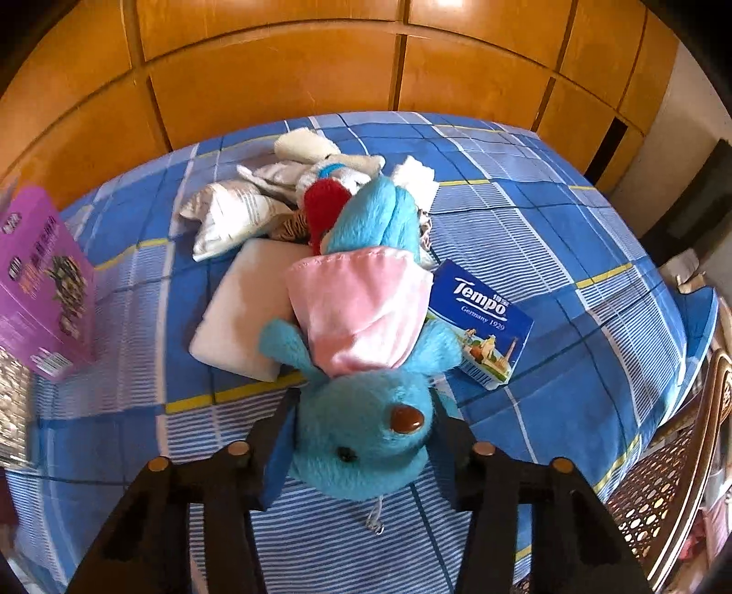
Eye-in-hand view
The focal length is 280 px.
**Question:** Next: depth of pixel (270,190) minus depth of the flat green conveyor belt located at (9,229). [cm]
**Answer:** Can't see any flat green conveyor belt.

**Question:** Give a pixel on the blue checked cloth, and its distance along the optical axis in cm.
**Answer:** (571,273), 21.5 centimetres

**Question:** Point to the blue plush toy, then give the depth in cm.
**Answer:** (366,365), 11.0 centimetres

